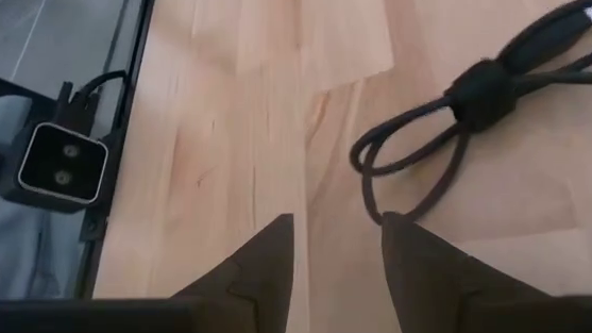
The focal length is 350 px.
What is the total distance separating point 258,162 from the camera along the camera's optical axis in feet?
0.574

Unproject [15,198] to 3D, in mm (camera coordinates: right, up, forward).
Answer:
(-160, -18, 201)

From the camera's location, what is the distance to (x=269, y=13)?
215 mm

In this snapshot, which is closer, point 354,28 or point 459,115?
point 459,115

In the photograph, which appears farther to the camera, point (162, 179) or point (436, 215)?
point (162, 179)

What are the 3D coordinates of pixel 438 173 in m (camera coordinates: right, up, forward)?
(0.053, -0.003, 0.125)

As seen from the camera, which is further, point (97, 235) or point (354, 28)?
point (97, 235)

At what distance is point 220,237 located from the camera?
0.561 feet

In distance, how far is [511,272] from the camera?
0.102 m

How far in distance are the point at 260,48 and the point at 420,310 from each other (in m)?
0.173

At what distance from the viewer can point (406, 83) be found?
145 millimetres

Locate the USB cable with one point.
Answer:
(484, 95)

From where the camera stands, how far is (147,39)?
0.292m

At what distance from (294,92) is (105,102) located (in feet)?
0.541

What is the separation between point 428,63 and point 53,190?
0.215 meters

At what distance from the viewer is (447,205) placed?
11.9cm

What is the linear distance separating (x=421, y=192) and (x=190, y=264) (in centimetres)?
11.8

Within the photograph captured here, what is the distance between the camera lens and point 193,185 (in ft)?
0.640
